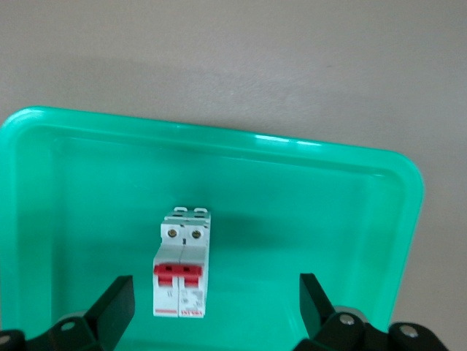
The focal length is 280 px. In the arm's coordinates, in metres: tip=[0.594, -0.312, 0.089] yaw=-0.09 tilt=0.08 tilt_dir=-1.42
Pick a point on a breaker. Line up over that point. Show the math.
Breaker: at (182, 272)
Where the gripper would land: (220, 225)
Error right in the image ~ -0.023 m
Error up in the image ~ -0.005 m
Image right, in the arm's axes = (cos(yaw), sin(yaw)) = (cos(-0.09), sin(-0.09)) = (0.996, -0.090)
Image up, in the arm's axes = (-sin(yaw), cos(yaw)) = (0.090, 0.996)
Move = error right * image right + error up * image up = -0.023 * (0.996, -0.090) + (-0.005) * (0.090, 0.996) = (-0.023, -0.003) m
Target = tip + move = (0.594, -0.312) + (-0.023, -0.003) = (0.571, -0.315) m
Length of the move = sqrt((-0.023)**2 + (-0.003)**2) = 0.023 m
Lined up before moving (within 0.02 m)? 0.023 >= 0.02, so no
